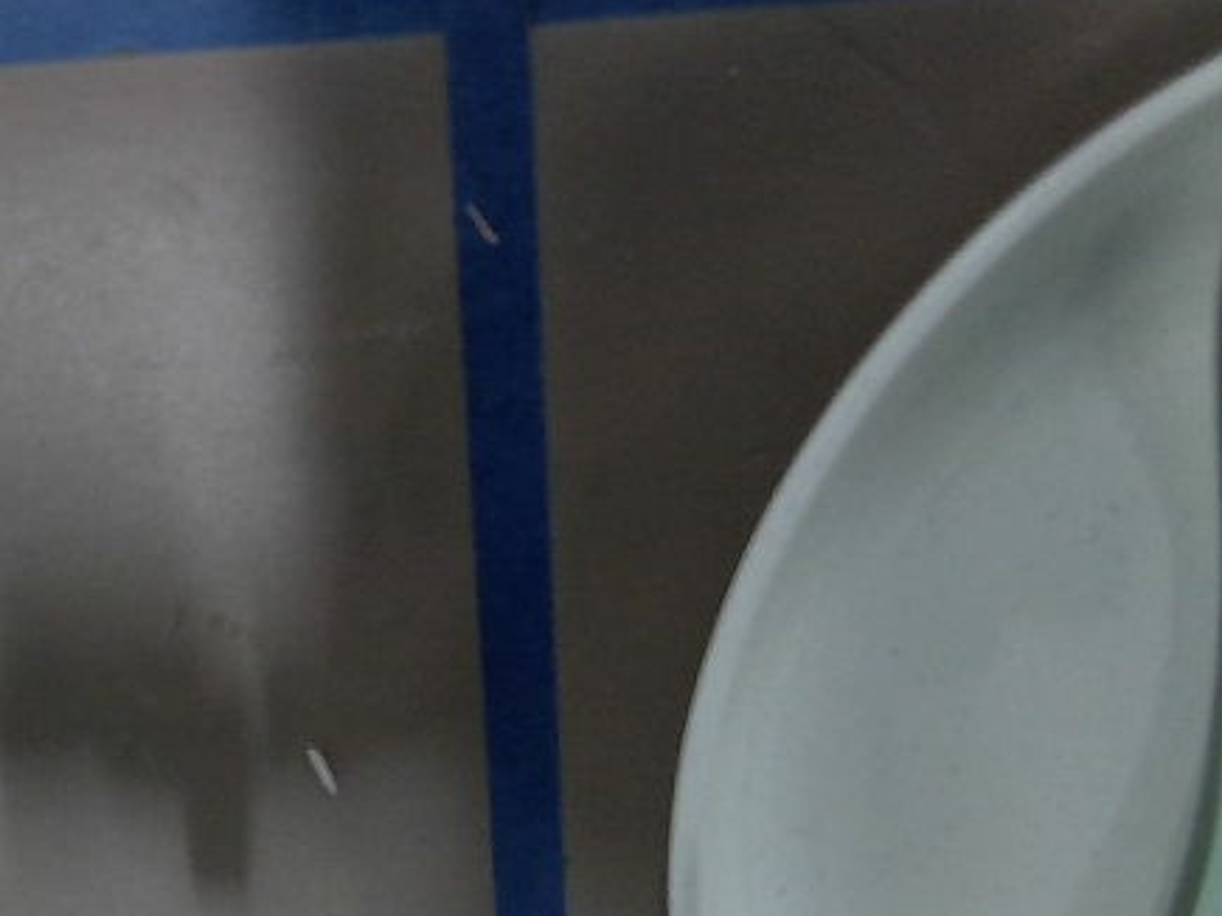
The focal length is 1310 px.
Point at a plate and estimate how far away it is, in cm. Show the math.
Pixel: (950, 729)
Opposite edges: (732, 592), (1211, 659)
Apparent size = √((1211 - 732)² + (659 - 592)²) = 484 px
Physical size ≈ 6.9 cm
Distance = focal length · physical size / apparent size = 1310 · 6.9 / 484 = 18.7 cm
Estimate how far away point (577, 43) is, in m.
0.15
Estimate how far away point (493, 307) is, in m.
0.16
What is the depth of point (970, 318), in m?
0.17
